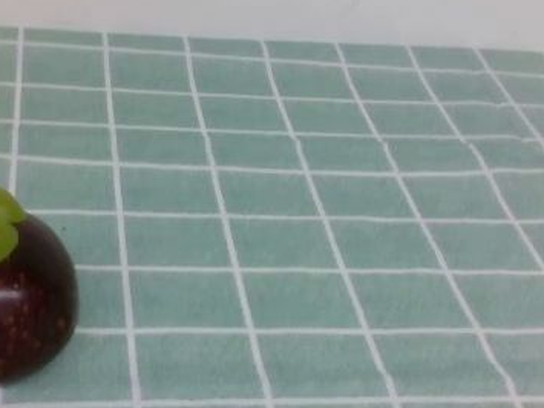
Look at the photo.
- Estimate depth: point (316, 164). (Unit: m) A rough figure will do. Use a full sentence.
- The distance between the lens and point (316, 164) is 0.49 meters.
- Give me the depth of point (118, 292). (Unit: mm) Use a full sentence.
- The z-distance from the camera to point (118, 292) is 385 millimeters.
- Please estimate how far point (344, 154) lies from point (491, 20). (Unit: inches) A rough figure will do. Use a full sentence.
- Point (491, 20) lies at a distance from point (344, 154) of about 7 inches.
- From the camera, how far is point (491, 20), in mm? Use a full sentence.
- From where the picture was taken, point (491, 20) is about 634 millimeters away.
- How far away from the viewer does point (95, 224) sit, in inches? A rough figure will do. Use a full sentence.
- The z-distance from the camera to point (95, 224) is 17 inches.
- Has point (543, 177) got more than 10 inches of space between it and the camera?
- Yes.
